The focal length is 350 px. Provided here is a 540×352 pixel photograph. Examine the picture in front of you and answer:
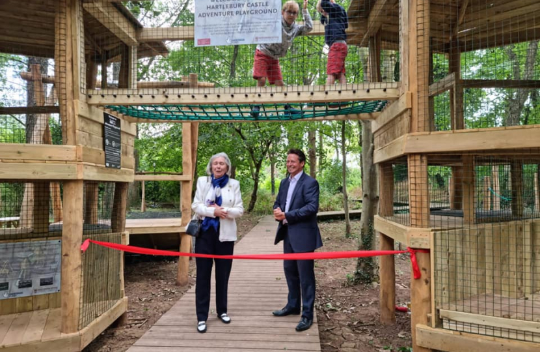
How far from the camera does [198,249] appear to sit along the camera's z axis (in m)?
3.70

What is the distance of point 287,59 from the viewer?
409 cm

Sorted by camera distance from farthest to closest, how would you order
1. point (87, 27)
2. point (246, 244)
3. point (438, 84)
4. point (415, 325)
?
point (246, 244) → point (438, 84) → point (87, 27) → point (415, 325)

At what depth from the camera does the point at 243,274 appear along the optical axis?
6.21 metres

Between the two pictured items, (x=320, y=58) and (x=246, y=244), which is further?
(x=246, y=244)

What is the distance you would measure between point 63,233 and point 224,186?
1.66 m

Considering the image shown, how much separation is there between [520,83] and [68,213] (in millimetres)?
6030

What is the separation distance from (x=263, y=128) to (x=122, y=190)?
723cm

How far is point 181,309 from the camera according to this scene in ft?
14.2

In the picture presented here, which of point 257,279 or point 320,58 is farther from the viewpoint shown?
point 257,279

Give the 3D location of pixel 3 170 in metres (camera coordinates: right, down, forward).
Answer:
(-2.44, -0.05, 3.19)

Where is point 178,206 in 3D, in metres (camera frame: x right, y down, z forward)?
(-4.35, 1.44, 16.59)

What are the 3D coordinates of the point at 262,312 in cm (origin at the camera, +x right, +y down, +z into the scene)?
(-9, 166, 425)

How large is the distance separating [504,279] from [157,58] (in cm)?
577

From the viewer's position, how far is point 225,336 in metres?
3.56

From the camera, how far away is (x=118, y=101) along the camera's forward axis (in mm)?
3785

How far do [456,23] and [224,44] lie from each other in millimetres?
2920

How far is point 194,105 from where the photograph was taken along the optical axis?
13.9ft

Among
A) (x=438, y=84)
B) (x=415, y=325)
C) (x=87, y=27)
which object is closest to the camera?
(x=415, y=325)

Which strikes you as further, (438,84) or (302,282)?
(438,84)

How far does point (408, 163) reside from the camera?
340cm

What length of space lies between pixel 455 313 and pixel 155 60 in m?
5.50

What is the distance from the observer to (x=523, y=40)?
4.82 metres
